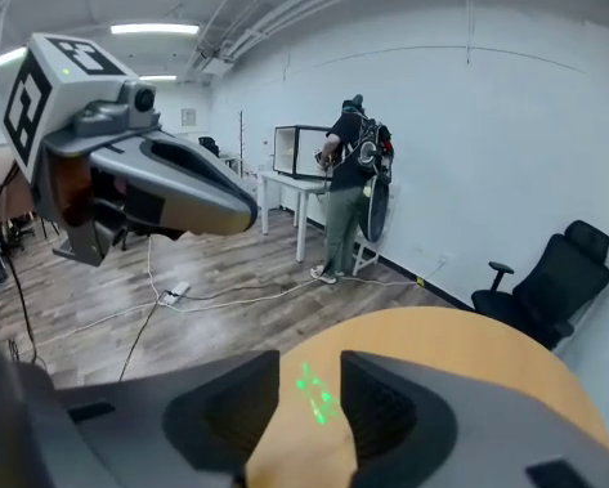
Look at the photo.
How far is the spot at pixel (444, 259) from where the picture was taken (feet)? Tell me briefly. From where the picture was taken, the spot at pixel (444, 259) is about 5.0 feet away.
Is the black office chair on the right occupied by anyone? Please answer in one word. No
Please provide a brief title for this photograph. Robot Gripper's View of a Workroom
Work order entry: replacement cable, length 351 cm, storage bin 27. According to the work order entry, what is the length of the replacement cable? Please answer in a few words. 351 cm
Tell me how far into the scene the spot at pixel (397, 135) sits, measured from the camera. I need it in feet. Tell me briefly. Seen from the camera, the spot at pixel (397, 135) lies at a depth of 5.2 feet.
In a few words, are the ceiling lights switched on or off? Switched on
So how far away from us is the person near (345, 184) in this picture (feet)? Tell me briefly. In this image, the depth of the person near (345, 184) is roughly 4.2 feet.
